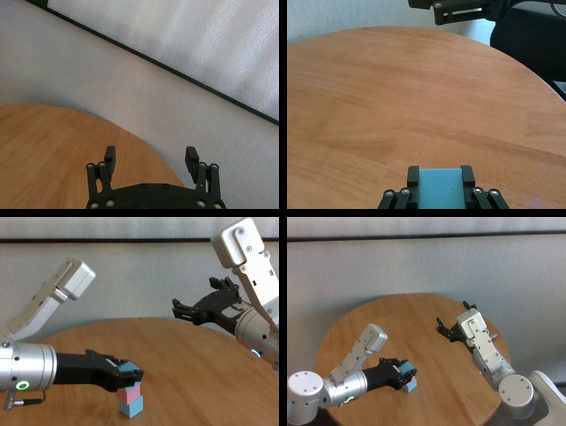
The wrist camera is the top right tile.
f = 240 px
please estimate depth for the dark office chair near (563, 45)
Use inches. 39.1in or so.
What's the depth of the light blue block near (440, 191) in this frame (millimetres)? 154mm from the camera.
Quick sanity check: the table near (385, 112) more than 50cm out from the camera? no
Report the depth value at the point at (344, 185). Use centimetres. 26.4cm.
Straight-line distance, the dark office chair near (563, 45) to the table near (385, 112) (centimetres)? 93.5cm or so.
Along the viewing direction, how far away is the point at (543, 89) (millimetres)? I'd estimate 358mm.
